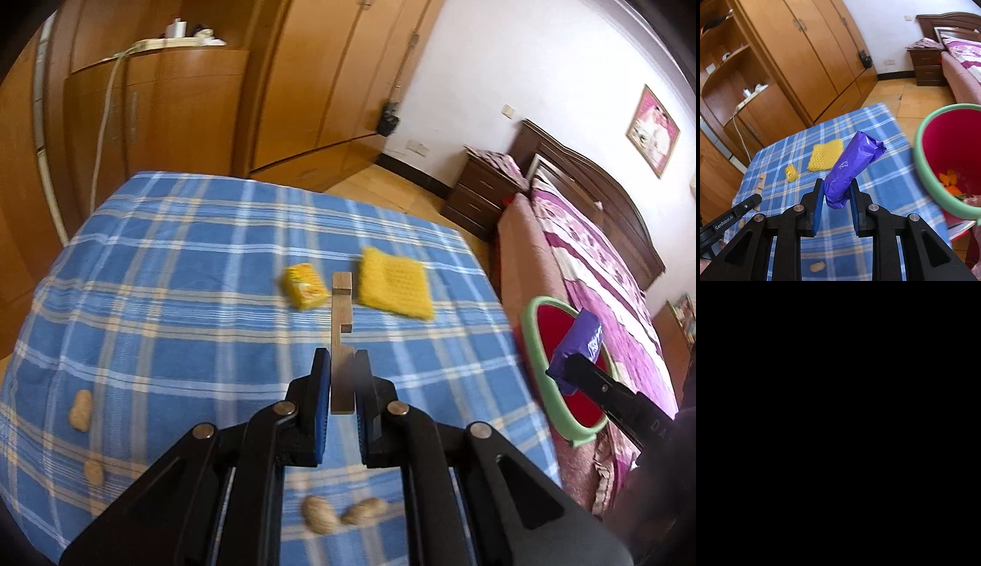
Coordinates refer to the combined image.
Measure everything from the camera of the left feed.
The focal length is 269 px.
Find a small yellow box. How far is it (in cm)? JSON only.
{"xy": [305, 288], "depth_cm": 23.1}
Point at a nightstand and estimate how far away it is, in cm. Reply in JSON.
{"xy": [483, 191], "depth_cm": 157.6}
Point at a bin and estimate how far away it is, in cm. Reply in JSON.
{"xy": [533, 344], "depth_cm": 26.5}
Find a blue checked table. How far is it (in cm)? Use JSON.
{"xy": [174, 279], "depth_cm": 21.0}
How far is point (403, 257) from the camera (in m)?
0.337
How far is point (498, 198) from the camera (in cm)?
154.6
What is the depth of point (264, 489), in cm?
4.3
